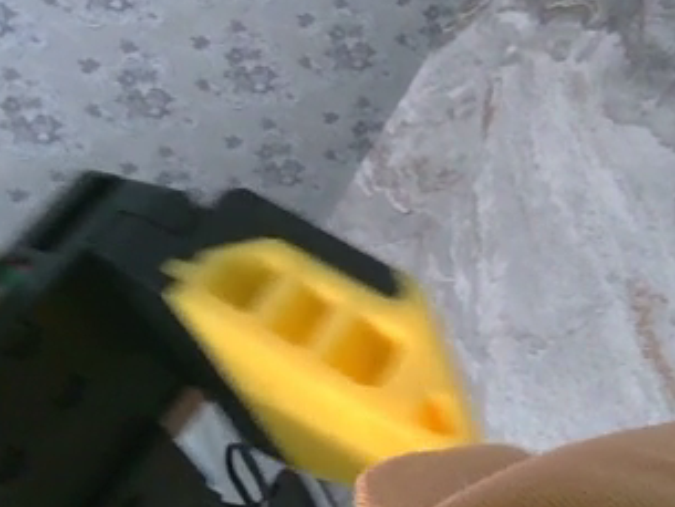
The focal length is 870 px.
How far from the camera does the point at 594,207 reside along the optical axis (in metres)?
0.462

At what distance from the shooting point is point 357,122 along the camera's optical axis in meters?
0.751

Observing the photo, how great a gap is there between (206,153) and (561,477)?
0.648 meters

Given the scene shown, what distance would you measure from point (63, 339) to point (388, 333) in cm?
5.8

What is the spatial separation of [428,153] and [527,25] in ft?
0.366

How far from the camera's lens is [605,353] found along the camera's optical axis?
16.50 inches

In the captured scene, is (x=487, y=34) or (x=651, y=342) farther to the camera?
(x=487, y=34)

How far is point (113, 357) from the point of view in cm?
16.3

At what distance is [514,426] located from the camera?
44.9 cm

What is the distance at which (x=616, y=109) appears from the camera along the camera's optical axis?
478 millimetres

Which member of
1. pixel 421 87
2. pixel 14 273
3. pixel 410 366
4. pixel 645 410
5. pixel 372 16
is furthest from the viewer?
pixel 372 16

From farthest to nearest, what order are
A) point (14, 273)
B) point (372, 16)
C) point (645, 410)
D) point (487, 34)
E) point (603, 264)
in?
point (372, 16), point (487, 34), point (603, 264), point (645, 410), point (14, 273)

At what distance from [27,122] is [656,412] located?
0.494 m

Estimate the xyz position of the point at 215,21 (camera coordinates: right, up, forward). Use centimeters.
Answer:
(-9.4, 18.1, 67.4)

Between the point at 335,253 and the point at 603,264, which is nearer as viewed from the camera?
the point at 335,253

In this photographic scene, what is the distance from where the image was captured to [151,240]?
15.4 cm

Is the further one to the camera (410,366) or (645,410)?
(645,410)

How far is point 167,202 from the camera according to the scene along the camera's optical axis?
0.524 ft

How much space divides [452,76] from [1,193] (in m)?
0.354

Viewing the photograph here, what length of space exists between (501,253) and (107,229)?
0.379 metres

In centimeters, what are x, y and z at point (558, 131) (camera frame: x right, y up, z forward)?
(13.2, 7.3, 51.1)

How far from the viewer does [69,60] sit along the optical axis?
25.53 inches

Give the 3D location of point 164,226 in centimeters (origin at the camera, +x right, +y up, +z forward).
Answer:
(-3.1, 0.5, 15.6)
